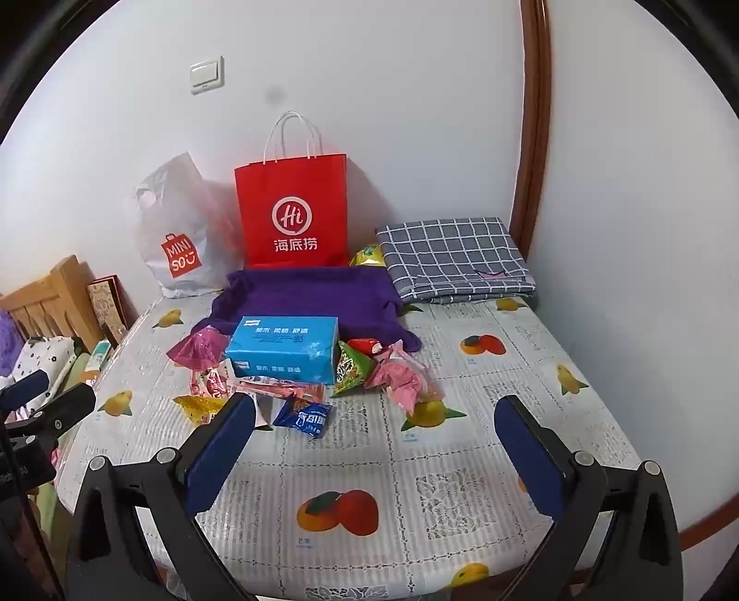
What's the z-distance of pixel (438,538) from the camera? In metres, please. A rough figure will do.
approximately 0.21 m
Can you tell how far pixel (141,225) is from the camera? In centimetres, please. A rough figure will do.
approximately 45 cm
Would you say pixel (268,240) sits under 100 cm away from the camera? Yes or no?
yes
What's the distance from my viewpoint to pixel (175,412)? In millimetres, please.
approximately 320 mm
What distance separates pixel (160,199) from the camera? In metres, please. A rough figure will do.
approximately 0.41 m
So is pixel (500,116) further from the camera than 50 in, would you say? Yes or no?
no
